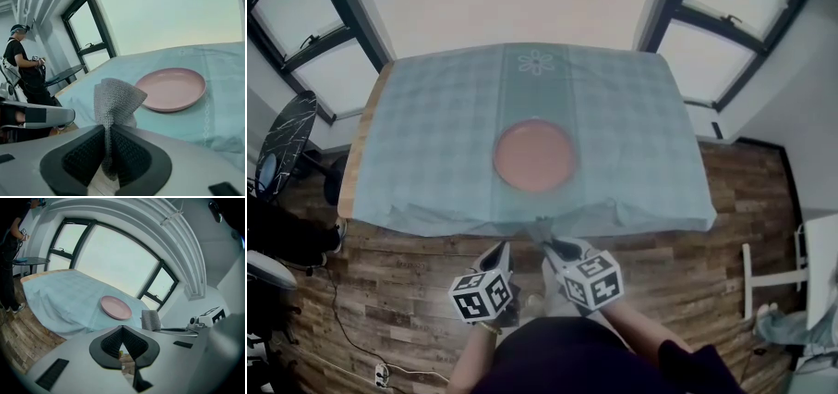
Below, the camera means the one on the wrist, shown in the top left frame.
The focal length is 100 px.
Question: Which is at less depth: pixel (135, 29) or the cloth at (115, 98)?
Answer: The cloth at (115, 98).

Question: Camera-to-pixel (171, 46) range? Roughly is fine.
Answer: Around 99 cm.

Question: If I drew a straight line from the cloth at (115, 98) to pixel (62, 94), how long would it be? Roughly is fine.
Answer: Around 68 cm.

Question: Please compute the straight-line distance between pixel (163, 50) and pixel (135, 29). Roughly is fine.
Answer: Around 54 cm.

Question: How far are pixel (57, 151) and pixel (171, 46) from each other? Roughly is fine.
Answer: Around 123 cm.

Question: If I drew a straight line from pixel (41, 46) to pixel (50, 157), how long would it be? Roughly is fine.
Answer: Around 284 cm.

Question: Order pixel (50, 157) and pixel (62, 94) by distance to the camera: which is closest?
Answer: Pixel (50, 157).

